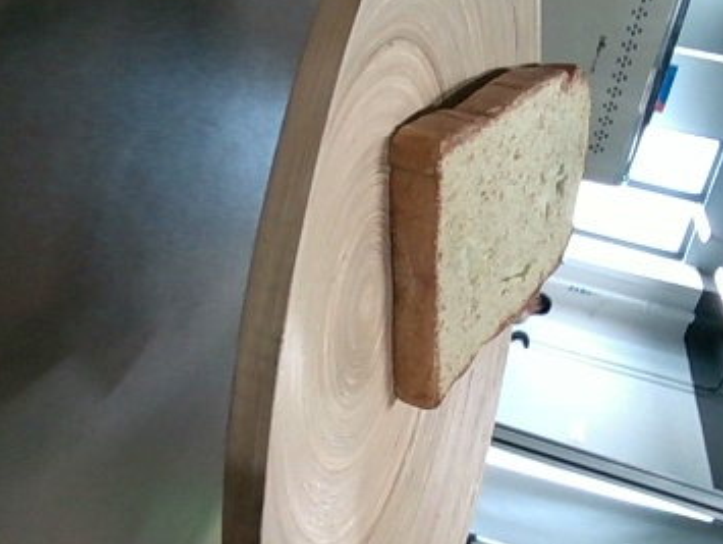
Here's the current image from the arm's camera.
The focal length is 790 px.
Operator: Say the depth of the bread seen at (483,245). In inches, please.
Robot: About 10.0in from the camera.
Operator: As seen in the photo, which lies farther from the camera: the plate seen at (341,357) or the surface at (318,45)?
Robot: The plate seen at (341,357) is deeper.
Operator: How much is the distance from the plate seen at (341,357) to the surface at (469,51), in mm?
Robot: Looks like 108mm.
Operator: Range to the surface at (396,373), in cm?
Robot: 25.1cm.
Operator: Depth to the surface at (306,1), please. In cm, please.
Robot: Maybe 32.0cm.
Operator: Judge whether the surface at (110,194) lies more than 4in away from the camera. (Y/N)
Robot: Y
